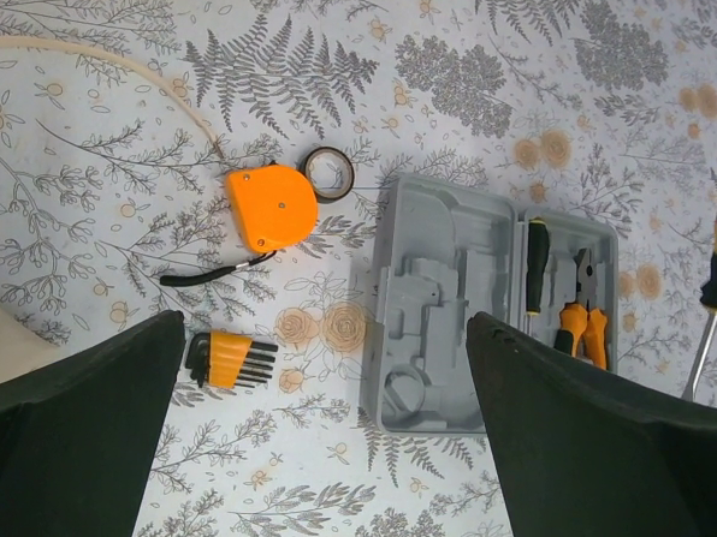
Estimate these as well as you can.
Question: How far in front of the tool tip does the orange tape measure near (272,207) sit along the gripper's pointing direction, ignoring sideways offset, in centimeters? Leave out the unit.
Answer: 15.8

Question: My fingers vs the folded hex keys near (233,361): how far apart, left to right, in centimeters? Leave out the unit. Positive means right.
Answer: -6.4

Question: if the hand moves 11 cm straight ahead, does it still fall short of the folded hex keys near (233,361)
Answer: No

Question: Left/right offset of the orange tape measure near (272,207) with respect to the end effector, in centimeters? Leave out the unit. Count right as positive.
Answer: -3.9

